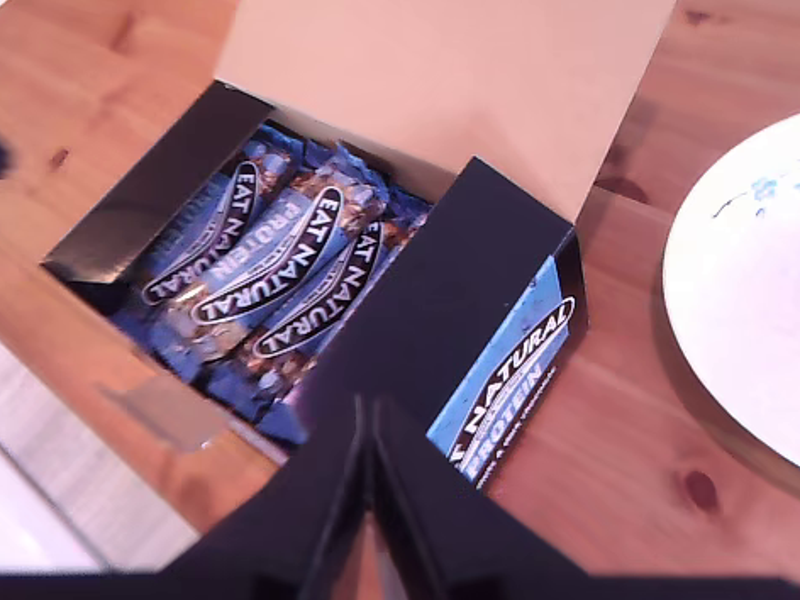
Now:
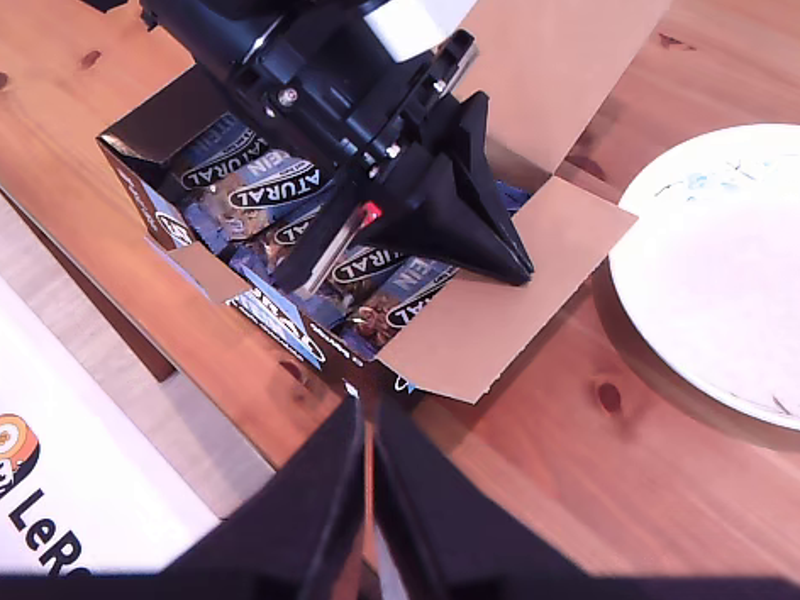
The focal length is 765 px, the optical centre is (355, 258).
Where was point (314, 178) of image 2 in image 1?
[289, 272]
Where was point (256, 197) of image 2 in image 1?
[224, 307]
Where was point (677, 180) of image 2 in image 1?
[739, 192]
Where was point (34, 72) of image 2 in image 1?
[4, 184]
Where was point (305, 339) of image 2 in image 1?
hidden
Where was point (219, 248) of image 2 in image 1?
[191, 374]
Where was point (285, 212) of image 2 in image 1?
[262, 318]
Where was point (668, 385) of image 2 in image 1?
[776, 464]
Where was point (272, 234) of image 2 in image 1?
[250, 347]
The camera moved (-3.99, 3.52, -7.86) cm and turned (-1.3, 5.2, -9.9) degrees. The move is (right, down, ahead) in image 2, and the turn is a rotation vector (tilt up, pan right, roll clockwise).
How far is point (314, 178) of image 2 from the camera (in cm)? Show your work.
In image 1: (289, 272)
Lens distortion: small
Corrected for the turn = (289, 272) rotated by (1.3, -5.2, 9.9) degrees = (219, 237)
Parallax in x = 219 - 314 = -95 px
Pixels from centre = 219 - 355 = -136 px
Depth = (focal length × move right - pixels from centre × move ahead) / parallax = (765 × (-3.99) - (-136) × (-7.86)) / (-95) = (-3052.35 - 1068.96) / (-95) = -4121.31 / (-95) = 43.4 cm
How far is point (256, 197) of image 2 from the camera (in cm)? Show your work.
In image 1: (224, 307)
Lens distortion: small
Corrected for the turn = (224, 307) rotated by (1.3, -5.2, 9.9) degrees = (147, 261)
Parallax in x = 147 - 256 = -109 px
Pixels from centre = 147 - 355 = -208 px
Depth = (focal length × move right - pixels from centre × move ahead) / parallax = (765 × (-3.99) - (-208) × (-7.86)) / (-109) = (-3052.35 - 1634.88) / (-109) = -4687.23 / (-109) = 43.0 cm
